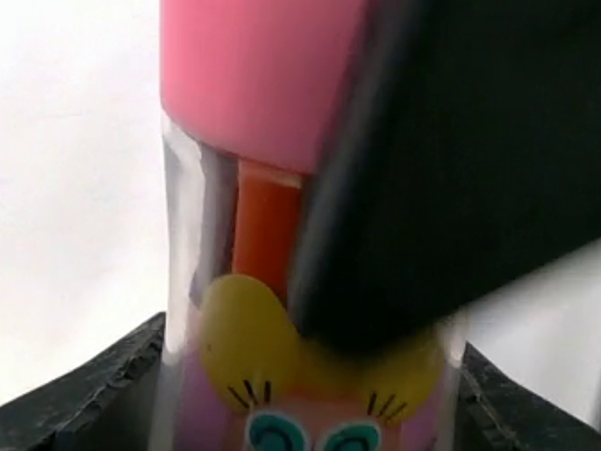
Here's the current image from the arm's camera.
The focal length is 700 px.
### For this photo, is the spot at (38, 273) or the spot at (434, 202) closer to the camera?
the spot at (434, 202)

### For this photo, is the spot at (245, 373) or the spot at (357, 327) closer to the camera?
the spot at (357, 327)

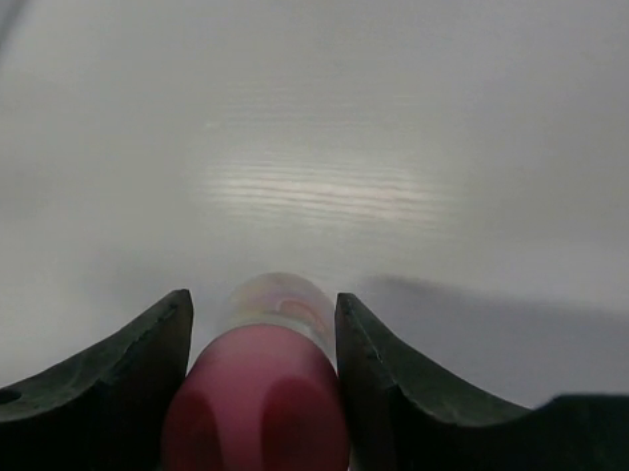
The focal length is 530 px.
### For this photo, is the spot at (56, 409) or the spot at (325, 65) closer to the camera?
the spot at (56, 409)

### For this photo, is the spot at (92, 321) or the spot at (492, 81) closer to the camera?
the spot at (492, 81)

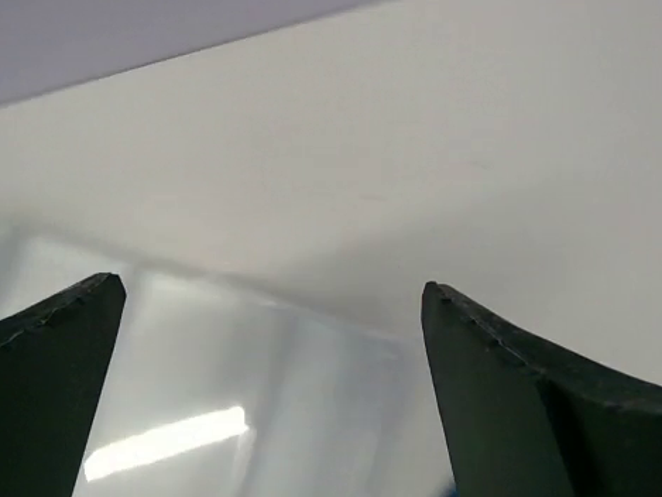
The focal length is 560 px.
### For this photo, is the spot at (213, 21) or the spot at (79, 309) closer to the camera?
the spot at (79, 309)

